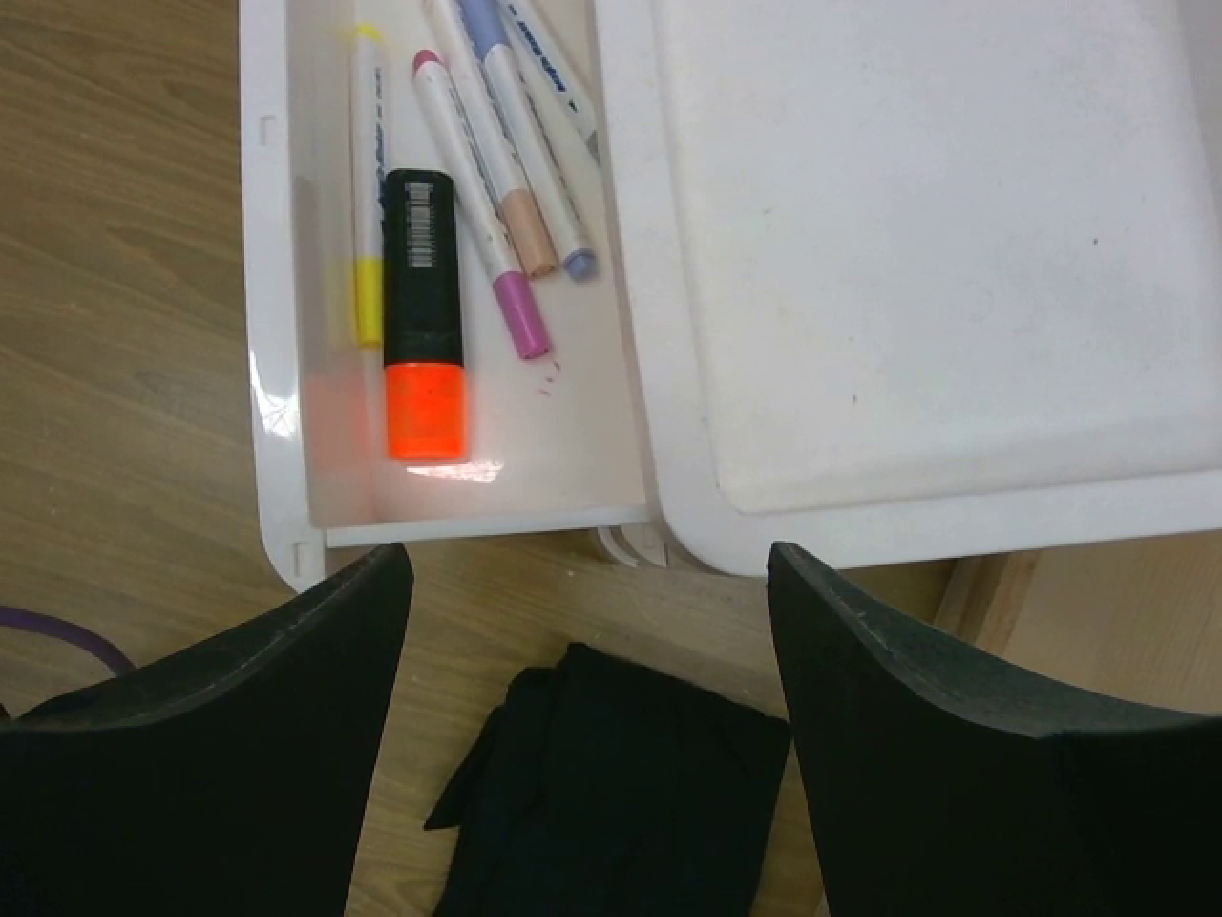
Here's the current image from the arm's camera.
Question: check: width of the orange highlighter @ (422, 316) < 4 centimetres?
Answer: yes

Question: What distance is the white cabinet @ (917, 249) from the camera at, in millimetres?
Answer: 212 millimetres

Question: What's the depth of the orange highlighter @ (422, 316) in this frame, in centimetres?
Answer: 26.0 centimetres

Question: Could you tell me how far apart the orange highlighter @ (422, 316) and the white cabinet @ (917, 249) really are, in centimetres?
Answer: 16.1 centimetres

